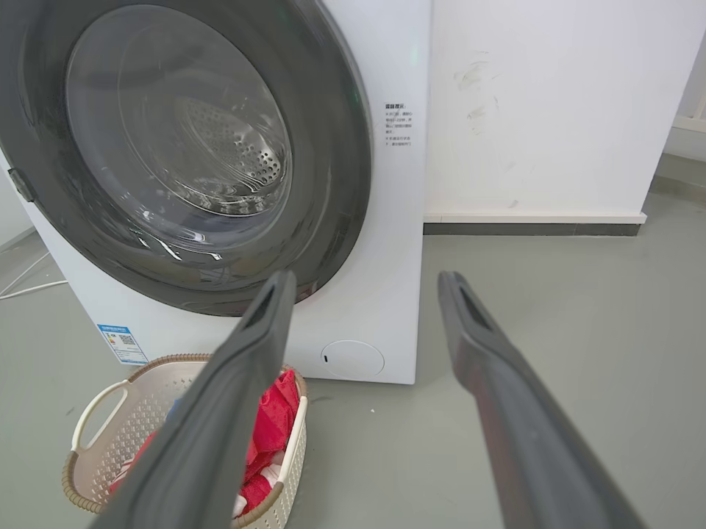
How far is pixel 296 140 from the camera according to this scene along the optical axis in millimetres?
398

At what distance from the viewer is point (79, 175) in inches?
19.53

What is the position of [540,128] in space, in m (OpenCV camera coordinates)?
(0.488, -0.356, 0.924)

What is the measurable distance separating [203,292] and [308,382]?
29.8 centimetres

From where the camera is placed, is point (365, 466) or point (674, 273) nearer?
point (365, 466)

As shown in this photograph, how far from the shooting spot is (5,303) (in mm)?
1020

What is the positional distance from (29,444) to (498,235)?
1221 mm

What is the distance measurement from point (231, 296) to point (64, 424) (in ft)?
1.571

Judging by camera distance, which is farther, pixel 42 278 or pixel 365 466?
pixel 42 278

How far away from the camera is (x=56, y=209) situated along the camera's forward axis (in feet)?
1.645

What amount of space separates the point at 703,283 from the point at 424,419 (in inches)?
32.42

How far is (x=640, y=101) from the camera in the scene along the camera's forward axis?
0.860 m

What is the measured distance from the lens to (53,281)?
3.570ft

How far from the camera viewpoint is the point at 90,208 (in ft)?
1.680

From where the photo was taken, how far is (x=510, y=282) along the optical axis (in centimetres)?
93.2

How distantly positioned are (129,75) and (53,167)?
6.69 inches

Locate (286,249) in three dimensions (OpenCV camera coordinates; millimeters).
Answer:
(-88, -20, 476)

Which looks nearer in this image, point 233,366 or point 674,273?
point 233,366

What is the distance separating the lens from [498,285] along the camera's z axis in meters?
0.926

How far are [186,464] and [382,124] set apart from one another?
0.402 metres

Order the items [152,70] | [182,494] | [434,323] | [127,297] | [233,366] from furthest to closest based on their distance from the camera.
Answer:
[434,323] → [127,297] → [152,70] → [233,366] → [182,494]

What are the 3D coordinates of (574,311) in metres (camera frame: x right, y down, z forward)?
(0.517, 0.109, 0.832)

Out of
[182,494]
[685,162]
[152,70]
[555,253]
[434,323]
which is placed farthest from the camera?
[685,162]
